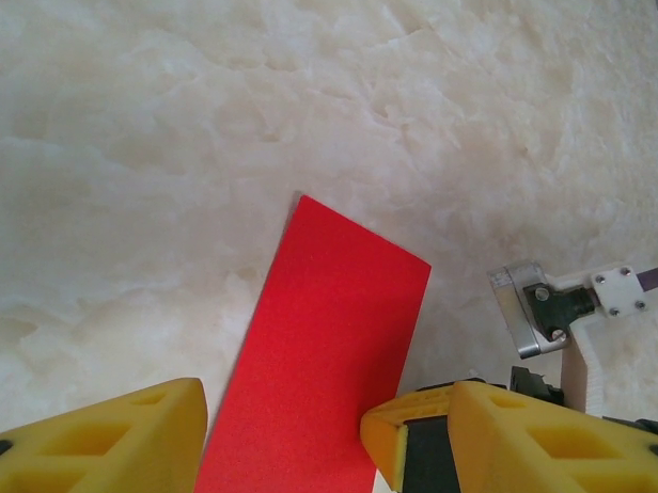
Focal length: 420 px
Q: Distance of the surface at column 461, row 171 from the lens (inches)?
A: 12.2 in
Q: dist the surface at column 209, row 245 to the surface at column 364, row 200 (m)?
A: 0.101 m
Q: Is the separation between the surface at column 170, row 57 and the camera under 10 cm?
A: No
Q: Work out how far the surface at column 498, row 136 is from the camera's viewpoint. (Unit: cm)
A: 34.2 cm
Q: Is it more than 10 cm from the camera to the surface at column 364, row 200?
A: Yes
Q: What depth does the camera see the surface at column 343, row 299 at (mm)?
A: 237 mm
